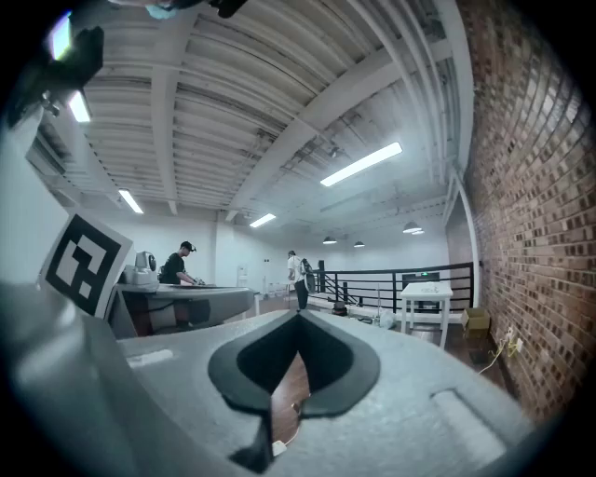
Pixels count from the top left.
> What is the depth value of point (x=292, y=153)? Give it in feet.
around 5.8 feet
> How much more distant than point (x=170, y=248) is point (x=248, y=262)? Give it in feet.
around 4.9 feet
> I'd like to know which is nearer the camera: point (x=247, y=158) or point (x=221, y=118).
point (x=221, y=118)
> whats closer to the camera point (x=303, y=123) or point (x=303, y=170)
point (x=303, y=123)
> How far does point (x=247, y=158) sit from point (x=303, y=170)? Give it in feet.
around 3.6 feet
